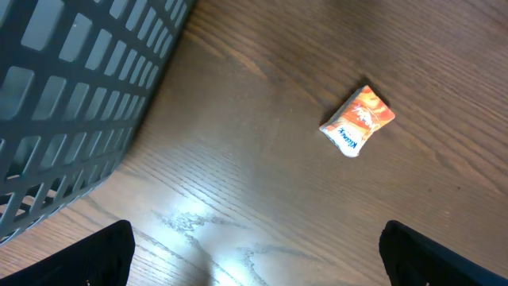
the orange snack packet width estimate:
0.05 m
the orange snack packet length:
0.07 m
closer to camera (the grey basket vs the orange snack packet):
The grey basket
